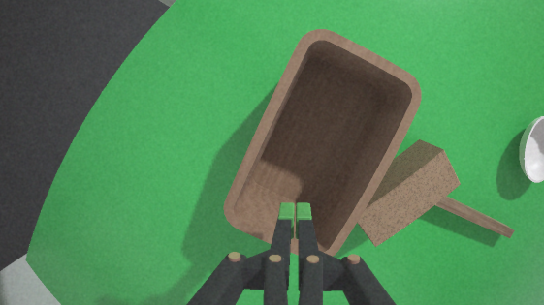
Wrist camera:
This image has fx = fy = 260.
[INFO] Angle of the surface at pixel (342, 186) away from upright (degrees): 0°
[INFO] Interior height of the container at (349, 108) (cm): 8.1 cm
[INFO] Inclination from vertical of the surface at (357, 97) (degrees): 90°
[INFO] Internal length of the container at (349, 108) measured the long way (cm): 13.8 cm
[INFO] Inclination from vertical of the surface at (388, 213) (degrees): 90°
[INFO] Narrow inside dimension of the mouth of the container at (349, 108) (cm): 7.7 cm
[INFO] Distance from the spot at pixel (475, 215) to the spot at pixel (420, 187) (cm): 12.4 cm
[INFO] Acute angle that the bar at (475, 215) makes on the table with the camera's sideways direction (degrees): 24°
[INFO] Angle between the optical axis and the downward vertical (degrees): 14°
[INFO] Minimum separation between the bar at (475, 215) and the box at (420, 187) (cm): 0.5 cm
